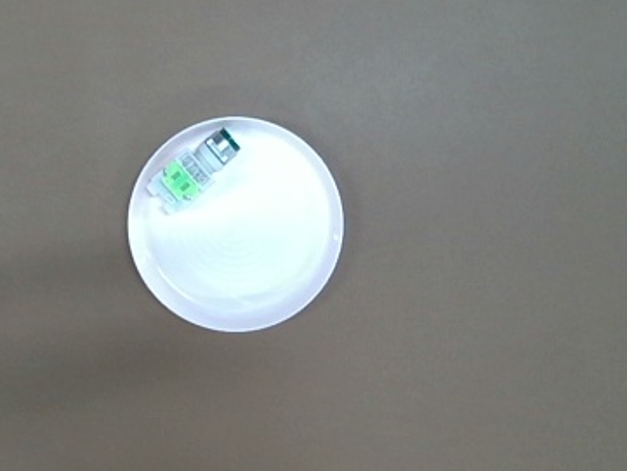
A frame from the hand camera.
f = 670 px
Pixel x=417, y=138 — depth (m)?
0.597 m.
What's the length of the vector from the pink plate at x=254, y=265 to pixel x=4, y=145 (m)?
0.244 m.
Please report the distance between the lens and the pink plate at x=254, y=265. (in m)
0.593 m.
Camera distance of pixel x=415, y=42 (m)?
0.587 m.
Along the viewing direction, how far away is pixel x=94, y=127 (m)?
0.567 m.
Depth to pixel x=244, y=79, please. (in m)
0.576 m.
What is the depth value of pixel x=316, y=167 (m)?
0.580 m.
